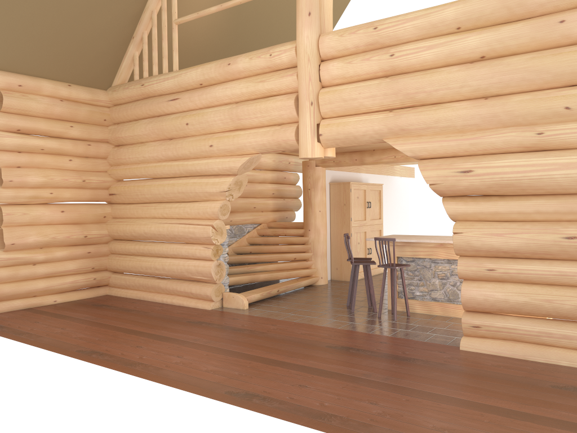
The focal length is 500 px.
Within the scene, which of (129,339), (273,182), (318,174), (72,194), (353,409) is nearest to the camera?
(353,409)

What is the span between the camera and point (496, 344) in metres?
6.16

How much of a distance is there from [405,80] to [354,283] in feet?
12.2

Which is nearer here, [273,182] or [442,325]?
[442,325]

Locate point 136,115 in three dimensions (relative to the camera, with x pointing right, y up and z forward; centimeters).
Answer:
(-315, 208, 1032)

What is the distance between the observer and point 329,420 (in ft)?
14.2

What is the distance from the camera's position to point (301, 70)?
302 inches

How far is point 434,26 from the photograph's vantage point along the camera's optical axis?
6.60 meters

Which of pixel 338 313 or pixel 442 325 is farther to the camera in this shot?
pixel 338 313

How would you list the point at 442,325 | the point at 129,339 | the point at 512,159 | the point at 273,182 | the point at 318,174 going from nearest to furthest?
the point at 512,159
the point at 129,339
the point at 442,325
the point at 318,174
the point at 273,182

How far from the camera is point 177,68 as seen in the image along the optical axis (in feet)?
32.0

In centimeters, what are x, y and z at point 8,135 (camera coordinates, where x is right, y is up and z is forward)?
(-507, 146, 903)

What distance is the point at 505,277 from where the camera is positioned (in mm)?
6110

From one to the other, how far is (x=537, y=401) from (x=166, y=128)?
7632 millimetres

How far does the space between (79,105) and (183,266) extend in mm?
4032

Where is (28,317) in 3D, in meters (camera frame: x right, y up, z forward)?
(-4.51, -1.75, 8.67)

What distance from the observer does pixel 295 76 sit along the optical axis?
7893 millimetres

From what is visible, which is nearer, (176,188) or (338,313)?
(338,313)

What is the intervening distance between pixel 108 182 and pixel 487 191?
7.80 meters

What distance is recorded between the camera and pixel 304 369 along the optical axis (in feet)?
18.7

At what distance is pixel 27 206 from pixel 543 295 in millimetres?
8829

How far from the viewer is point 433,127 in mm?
6604

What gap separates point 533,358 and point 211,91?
6.59 meters
